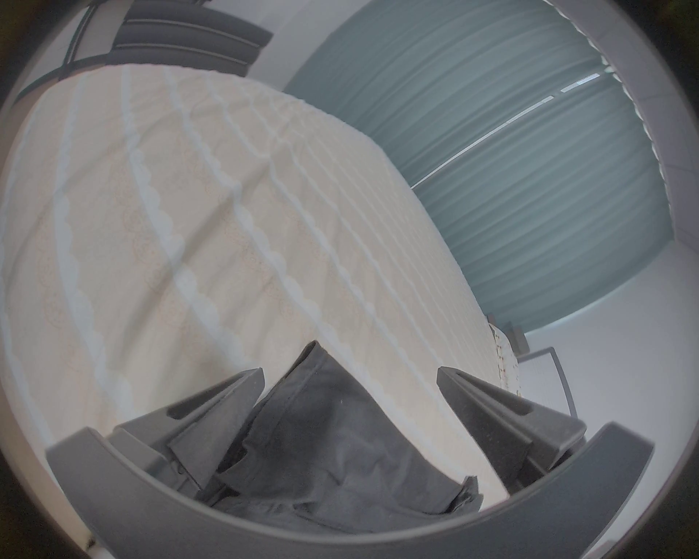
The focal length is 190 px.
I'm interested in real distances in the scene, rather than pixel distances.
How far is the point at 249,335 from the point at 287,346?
0.105ft

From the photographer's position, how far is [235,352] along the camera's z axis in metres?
0.11

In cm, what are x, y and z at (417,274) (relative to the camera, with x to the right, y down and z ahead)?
(15.6, -1.1, 42.0)

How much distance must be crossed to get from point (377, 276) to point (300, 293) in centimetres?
14.4

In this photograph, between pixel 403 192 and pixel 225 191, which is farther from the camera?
pixel 403 192

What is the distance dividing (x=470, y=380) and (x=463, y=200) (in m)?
1.62

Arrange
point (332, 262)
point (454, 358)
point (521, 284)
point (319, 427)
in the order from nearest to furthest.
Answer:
point (319, 427) → point (332, 262) → point (454, 358) → point (521, 284)

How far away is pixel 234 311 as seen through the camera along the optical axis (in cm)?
12.5

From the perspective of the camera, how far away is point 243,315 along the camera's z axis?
0.13 metres

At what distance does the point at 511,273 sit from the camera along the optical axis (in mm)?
1315

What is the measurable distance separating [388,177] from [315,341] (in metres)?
0.75

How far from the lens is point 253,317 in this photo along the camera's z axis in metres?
0.13

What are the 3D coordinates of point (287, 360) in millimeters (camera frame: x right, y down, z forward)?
(-49, 64, 140)

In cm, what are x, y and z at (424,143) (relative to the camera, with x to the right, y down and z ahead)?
(58.7, -106.8, 121.8)

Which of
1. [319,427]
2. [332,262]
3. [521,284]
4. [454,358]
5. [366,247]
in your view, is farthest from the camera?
[521,284]

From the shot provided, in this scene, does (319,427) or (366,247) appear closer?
(319,427)

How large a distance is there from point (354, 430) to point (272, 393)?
0.274 feet

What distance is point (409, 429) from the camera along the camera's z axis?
0.634 feet

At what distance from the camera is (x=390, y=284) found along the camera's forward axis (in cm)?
30.7

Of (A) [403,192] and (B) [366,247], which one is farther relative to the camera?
(A) [403,192]

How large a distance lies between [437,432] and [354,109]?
206.9cm

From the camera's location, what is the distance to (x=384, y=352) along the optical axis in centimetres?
22.6

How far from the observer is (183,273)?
10.6 centimetres
